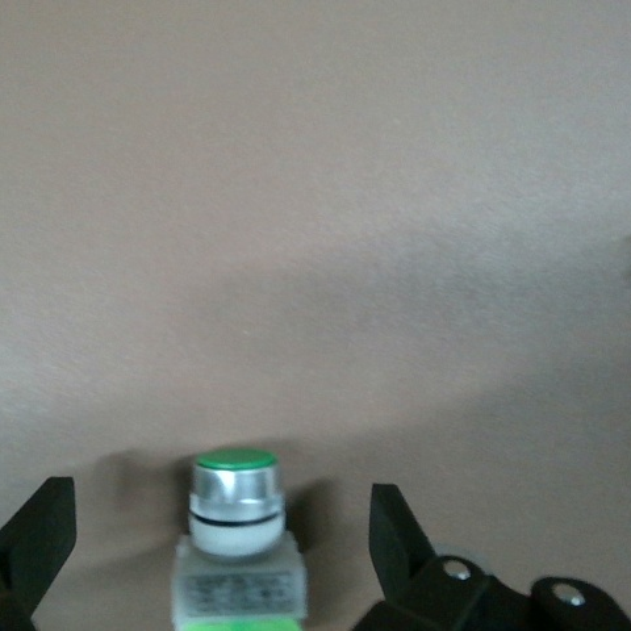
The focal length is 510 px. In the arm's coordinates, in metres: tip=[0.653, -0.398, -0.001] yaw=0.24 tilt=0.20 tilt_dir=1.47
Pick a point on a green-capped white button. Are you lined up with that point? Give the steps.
Green-capped white button: at (234, 521)
Spot straight below the gripper: (223, 513)
Offset right in the picture ≈ 0.003 m
Offset up in the picture ≈ 0.004 m
Picture right, in the arm's axes = (cos(yaw), sin(yaw)) = (cos(0.24), sin(0.24)) = (0.971, 0.238)
Picture up, in the arm's axes = (-sin(yaw), cos(yaw)) = (-0.238, 0.971)
Move = offset right × picture right + offset up × picture up = 0.003 × (0.971, 0.238) + 0.004 × (-0.238, 0.971) = (0.002, 0.005) m
New position = tip + move = (0.653, -0.398) + (0.002, 0.005) = (0.655, -0.393) m
Distance to move = √(0.002² + 0.005²) = 0.005 m
Lined up (within 0.02 m)? 0.005 < 0.02, so yes
